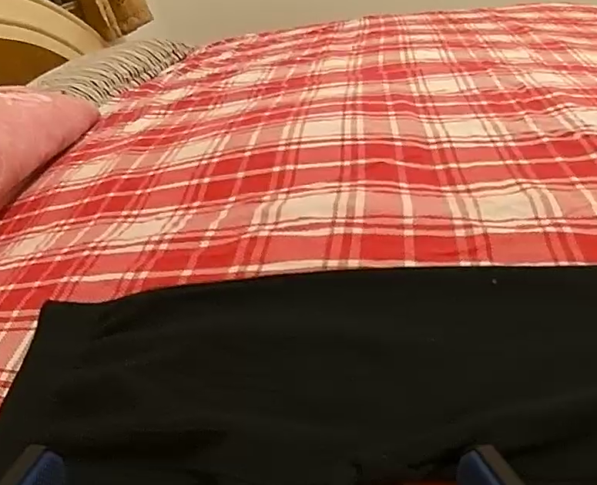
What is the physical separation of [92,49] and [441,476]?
171.5 centimetres

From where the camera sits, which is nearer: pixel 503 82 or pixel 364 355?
pixel 364 355

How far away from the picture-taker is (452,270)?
0.995 feet

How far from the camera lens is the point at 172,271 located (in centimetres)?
36.1

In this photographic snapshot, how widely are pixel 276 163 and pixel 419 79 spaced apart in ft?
1.024

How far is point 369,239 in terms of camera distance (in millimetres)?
347

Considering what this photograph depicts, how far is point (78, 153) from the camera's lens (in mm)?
700

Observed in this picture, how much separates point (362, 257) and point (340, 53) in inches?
26.15

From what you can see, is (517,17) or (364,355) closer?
(364,355)

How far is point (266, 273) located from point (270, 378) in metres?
0.099

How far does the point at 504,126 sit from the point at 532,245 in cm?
22.5

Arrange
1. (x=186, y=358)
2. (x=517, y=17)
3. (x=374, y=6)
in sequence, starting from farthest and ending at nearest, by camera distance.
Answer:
1. (x=374, y=6)
2. (x=517, y=17)
3. (x=186, y=358)

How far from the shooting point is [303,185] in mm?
438

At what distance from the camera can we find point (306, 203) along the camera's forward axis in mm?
409

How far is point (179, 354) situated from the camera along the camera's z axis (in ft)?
0.919

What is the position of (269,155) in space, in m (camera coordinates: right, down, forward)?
(-0.031, -0.095, 0.509)

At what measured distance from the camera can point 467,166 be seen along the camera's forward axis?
42.5 centimetres

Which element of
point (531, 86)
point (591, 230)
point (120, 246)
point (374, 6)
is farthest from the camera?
point (374, 6)

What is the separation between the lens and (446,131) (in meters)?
0.498

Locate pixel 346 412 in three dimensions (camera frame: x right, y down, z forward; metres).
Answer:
(0.025, 0.084, 0.225)

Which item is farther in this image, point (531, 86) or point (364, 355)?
point (531, 86)

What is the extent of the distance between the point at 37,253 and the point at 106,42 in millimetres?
1405

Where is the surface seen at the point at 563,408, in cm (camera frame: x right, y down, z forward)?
(13.4, 7.6, 19.8)
